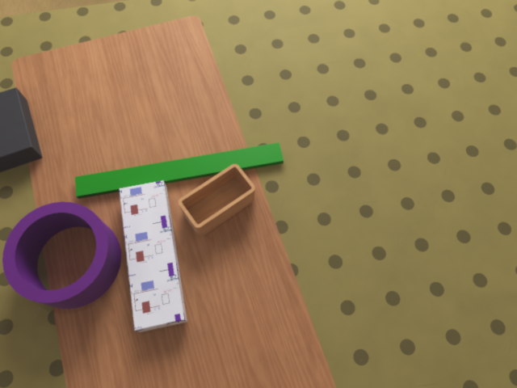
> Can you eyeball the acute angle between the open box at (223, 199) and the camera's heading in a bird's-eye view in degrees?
50
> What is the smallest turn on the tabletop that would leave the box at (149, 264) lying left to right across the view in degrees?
78
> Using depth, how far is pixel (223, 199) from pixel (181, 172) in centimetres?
6
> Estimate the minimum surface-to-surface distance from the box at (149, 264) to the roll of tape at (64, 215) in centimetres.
1
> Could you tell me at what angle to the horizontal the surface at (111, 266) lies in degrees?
90
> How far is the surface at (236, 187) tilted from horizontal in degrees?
1
